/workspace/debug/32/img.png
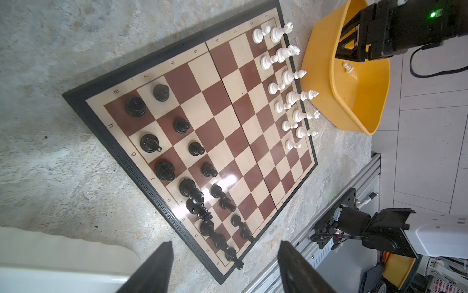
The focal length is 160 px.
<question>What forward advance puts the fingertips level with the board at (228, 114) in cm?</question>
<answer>15.9 centimeters</answer>
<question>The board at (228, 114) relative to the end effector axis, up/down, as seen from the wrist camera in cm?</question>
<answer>3.6 centimeters up</answer>
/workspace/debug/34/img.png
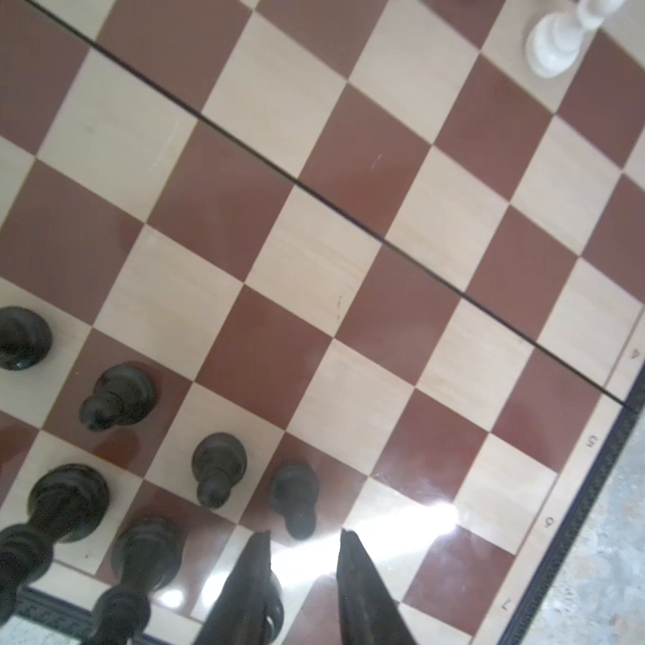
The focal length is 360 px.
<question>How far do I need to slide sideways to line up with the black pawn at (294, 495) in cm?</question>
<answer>0.2 centimeters left</answer>
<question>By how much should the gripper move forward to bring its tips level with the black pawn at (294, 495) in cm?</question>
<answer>1.5 centimeters</answer>
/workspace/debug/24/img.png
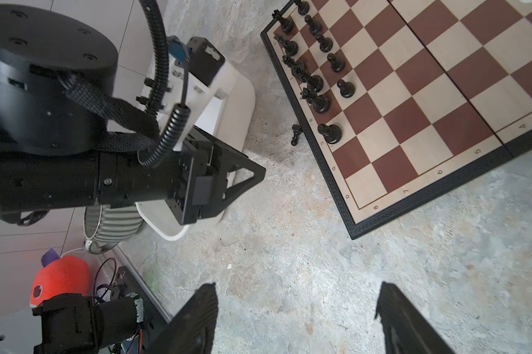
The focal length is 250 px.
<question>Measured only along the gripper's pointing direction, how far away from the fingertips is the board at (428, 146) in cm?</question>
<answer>13.9 centimeters</answer>
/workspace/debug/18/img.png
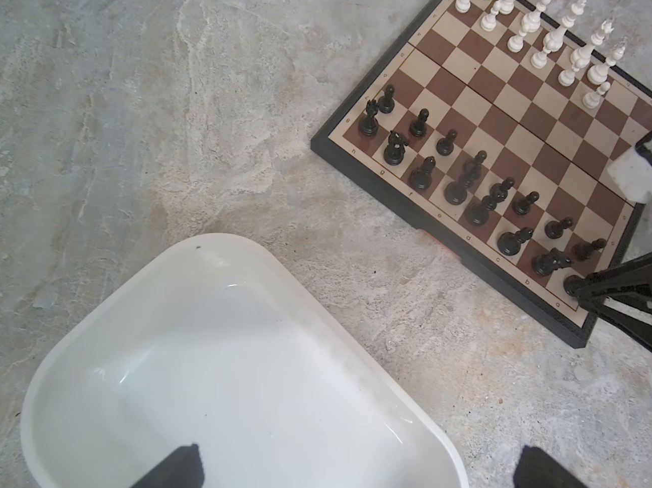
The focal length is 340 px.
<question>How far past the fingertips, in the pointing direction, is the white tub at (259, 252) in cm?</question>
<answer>13.9 centimeters</answer>
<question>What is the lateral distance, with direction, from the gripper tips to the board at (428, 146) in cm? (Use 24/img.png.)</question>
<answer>12.1 centimeters right</answer>
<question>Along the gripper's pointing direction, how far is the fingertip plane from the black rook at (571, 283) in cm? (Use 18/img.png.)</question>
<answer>19.3 centimeters</answer>
